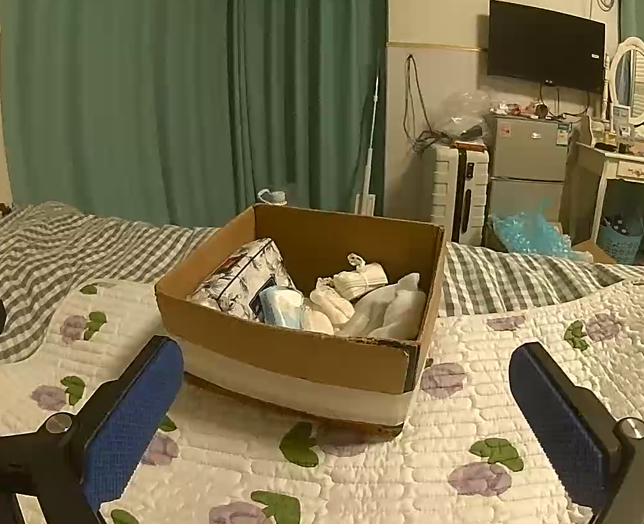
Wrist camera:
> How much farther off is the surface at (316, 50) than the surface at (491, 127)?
33.6 centimeters
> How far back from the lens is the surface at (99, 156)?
117.7 centimeters
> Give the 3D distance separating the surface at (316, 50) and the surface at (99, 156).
137.4 centimeters
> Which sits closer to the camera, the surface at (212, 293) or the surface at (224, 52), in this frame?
The surface at (212, 293)
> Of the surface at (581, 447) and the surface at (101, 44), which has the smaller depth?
The surface at (581, 447)
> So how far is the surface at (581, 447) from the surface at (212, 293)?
30.1 centimeters
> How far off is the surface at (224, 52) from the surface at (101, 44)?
102.6 centimeters
